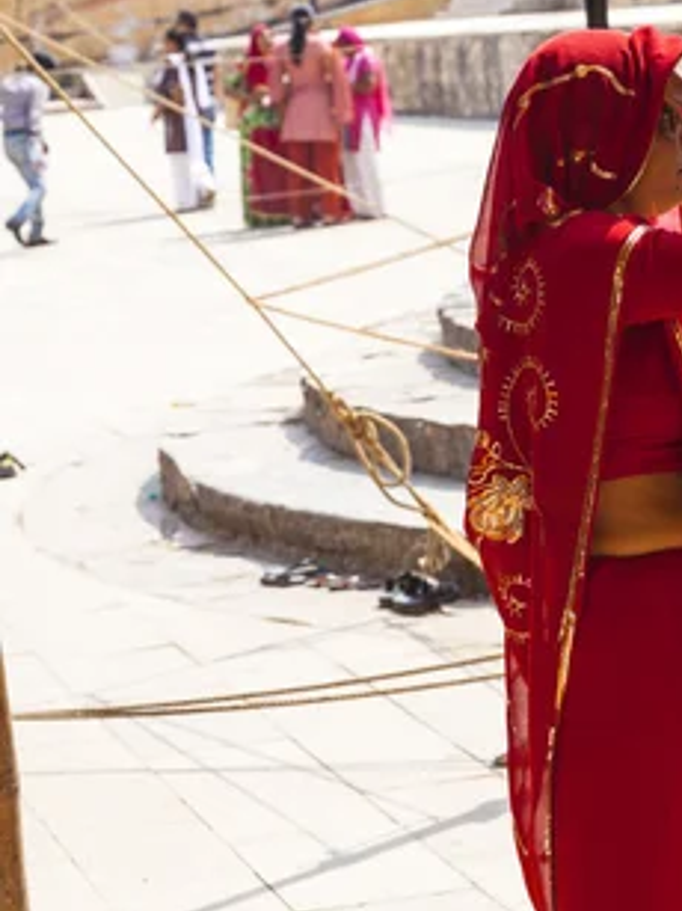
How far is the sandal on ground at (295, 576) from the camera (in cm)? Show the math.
Opposite edges: (260, 576), (330, 573)
Actual size ~ 22.5 cm
Size in the image = sqrt((330 - 260)**2 + (576 - 573)**2) = 70 px
Focal length ~ 2800 px
Depth = focal length * actual size / size in the image = 2800 * 22.5 / 70 = 900.0 cm
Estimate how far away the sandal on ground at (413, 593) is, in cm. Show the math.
Opposite edges: (379, 593), (456, 593)
Actual size ~ 23.3 cm
Size in the image = 456 - 379 = 77 px
Depth = focal length * actual size / size in the image = 2800 * 23.3 / 77 = 847.3 cm
